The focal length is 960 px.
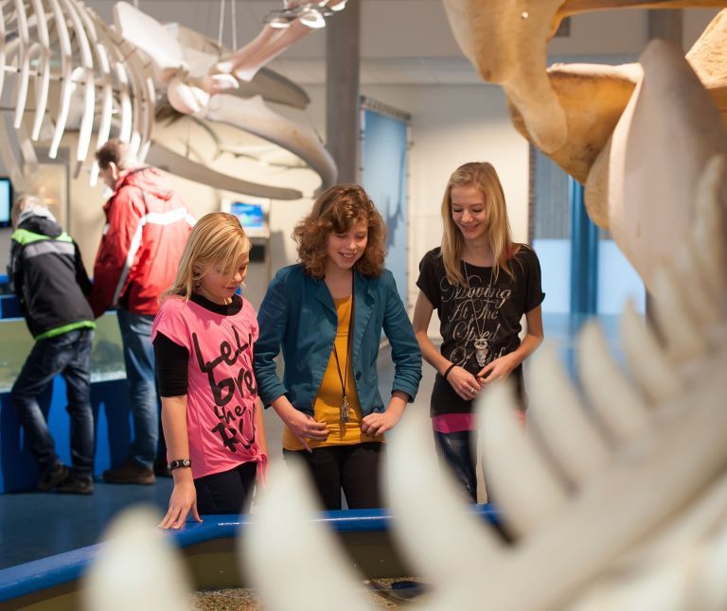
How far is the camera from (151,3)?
9.37 m

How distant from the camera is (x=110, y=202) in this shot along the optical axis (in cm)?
446

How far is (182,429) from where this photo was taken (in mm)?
2344

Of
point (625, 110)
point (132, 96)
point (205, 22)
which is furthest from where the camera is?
point (205, 22)

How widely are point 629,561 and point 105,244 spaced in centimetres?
424

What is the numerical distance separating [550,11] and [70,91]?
406 centimetres

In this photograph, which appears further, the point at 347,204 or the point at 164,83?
the point at 164,83

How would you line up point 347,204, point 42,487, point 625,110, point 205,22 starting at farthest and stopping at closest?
point 205,22 > point 42,487 > point 347,204 > point 625,110

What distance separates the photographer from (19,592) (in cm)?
207

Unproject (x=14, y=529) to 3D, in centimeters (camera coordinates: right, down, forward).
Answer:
(-143, 92, 394)

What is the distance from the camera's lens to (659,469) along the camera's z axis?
1.50ft

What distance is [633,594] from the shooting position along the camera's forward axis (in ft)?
1.31

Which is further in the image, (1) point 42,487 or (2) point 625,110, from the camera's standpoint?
(1) point 42,487

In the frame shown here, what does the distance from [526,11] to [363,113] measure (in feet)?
30.3

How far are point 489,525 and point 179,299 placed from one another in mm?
1007

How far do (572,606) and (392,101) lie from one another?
461 inches

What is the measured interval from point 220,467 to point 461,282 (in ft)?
2.77

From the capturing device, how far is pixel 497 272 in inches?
107

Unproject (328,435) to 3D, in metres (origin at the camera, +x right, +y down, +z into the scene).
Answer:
(-0.09, 0.35, 2.56)

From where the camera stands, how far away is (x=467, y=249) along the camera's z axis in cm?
277

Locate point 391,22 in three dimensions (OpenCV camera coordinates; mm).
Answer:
(273, -2773, 9406)

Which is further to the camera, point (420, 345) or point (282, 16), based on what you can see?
point (282, 16)

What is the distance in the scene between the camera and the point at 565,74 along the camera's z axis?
1.72 m
